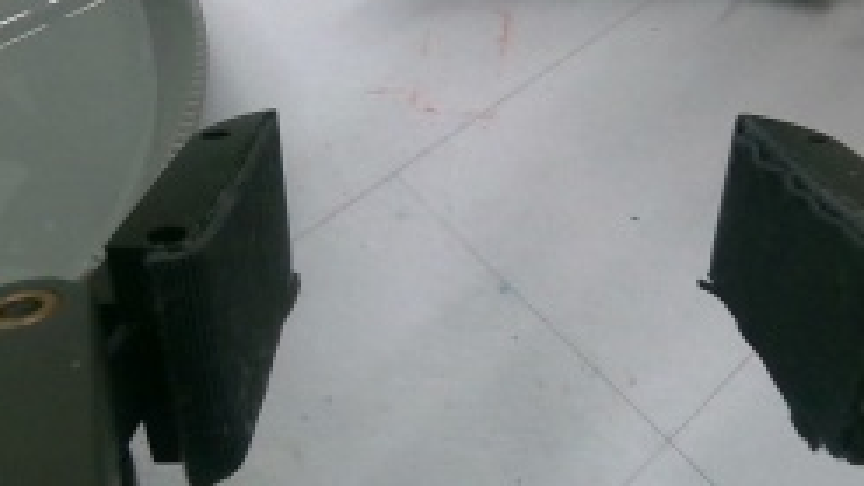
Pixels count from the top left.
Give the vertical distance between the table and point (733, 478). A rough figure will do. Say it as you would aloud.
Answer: Zero centimetres.
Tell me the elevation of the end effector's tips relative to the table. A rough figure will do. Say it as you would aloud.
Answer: Seven centimetres.
